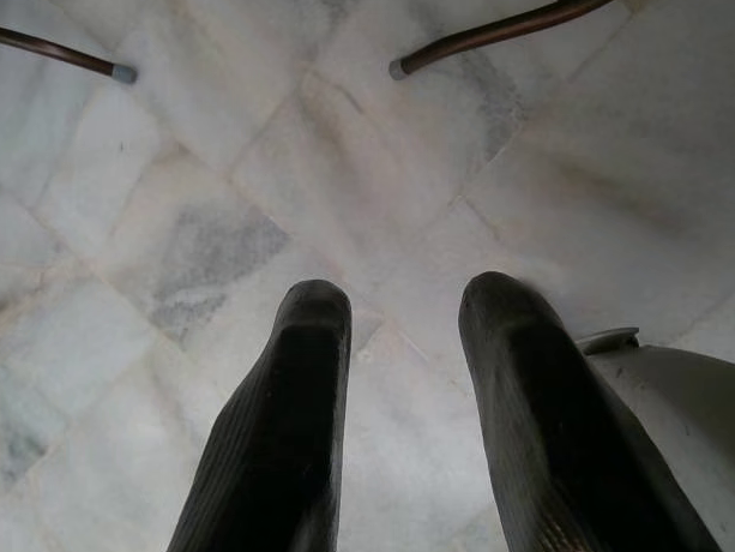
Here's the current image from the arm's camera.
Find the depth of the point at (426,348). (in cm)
67.9

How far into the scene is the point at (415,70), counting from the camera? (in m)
0.646

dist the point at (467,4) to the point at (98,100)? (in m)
0.599

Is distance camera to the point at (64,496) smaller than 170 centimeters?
yep

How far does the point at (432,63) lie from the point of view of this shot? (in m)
0.659

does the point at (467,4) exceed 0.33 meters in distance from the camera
yep

